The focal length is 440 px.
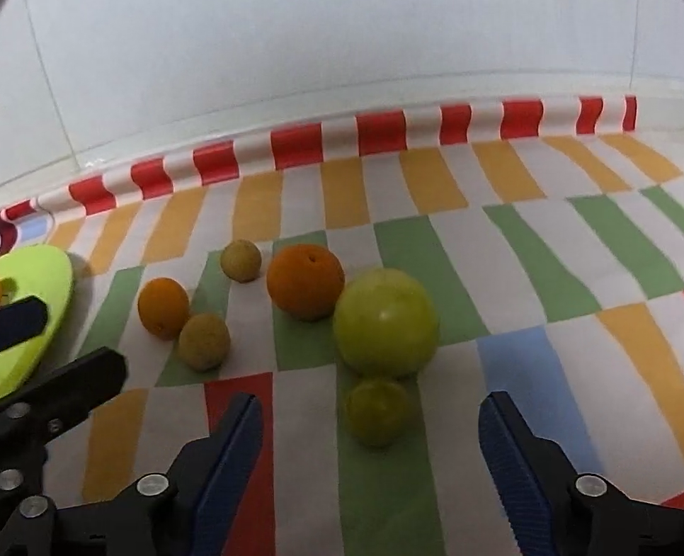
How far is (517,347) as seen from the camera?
0.202m

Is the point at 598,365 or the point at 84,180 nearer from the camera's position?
the point at 598,365

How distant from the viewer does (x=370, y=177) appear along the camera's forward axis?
1.150 ft

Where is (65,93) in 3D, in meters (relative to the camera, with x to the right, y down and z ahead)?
(-0.267, -0.175, 0.330)

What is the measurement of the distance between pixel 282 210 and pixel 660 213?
0.295m

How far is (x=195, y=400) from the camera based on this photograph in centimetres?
20.6

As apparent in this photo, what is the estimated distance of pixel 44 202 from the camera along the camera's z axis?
0.368m

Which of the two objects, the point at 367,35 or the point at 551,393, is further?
the point at 367,35

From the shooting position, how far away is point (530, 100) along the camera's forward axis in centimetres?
35.7

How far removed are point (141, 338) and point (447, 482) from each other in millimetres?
192

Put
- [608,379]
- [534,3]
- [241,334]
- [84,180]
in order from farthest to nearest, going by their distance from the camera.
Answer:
[84,180] → [534,3] → [241,334] → [608,379]

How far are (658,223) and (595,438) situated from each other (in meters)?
0.194

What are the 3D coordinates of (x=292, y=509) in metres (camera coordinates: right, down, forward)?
(-0.021, 0.092, 0.157)

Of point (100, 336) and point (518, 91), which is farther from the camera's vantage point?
point (518, 91)

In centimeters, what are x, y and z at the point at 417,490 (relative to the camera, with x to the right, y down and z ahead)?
(2.9, 8.4, 15.6)

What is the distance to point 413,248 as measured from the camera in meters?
0.273

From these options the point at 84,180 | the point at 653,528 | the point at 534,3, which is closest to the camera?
the point at 653,528

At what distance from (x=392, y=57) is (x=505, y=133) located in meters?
0.128

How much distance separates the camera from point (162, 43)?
0.319 m

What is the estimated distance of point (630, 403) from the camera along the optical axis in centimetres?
16.4

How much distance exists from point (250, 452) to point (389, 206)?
0.785 ft

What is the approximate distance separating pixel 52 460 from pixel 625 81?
0.585 meters

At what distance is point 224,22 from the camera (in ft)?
1.036
